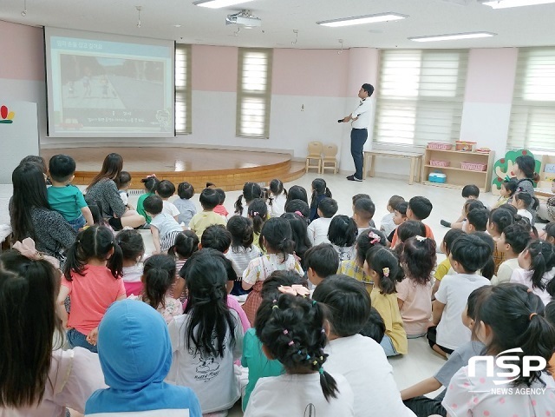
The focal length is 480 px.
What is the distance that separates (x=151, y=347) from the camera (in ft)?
3.79

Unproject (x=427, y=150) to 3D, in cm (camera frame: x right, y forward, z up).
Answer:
(283, 904, 108)

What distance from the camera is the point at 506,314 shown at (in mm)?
1485

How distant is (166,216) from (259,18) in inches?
151

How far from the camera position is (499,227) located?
3.40 metres

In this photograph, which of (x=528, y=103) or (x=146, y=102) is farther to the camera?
(x=146, y=102)

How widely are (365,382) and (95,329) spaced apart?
1345 mm

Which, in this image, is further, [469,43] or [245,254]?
[469,43]

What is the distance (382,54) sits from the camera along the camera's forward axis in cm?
936

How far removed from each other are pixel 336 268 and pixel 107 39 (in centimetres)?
822

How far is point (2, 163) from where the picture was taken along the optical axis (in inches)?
202

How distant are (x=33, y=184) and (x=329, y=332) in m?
2.15

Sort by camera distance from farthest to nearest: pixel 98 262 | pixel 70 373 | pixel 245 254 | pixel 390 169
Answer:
pixel 390 169 → pixel 245 254 → pixel 98 262 → pixel 70 373

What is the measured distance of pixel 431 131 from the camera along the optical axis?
923 centimetres

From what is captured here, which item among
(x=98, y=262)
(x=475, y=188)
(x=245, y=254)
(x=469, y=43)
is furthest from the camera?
(x=469, y=43)

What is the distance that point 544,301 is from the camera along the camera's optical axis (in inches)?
102

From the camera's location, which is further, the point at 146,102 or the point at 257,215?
the point at 146,102

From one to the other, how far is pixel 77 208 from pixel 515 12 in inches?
197

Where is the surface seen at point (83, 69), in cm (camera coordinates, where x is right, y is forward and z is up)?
(-363, 900, 259)

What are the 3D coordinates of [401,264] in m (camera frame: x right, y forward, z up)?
(0.71, 2.75, -0.32)

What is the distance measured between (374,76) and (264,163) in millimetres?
2800

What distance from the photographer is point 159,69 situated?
9.77m

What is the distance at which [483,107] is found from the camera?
28.3 ft
